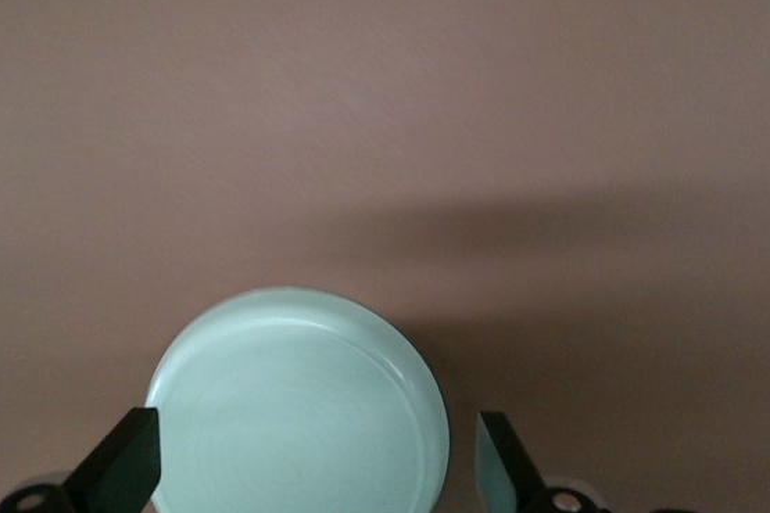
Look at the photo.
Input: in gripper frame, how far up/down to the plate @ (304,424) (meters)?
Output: Down 0.061 m.
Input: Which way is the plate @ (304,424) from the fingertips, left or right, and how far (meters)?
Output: Left 0.017 m.
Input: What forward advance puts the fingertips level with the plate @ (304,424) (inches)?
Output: 4.8 in.
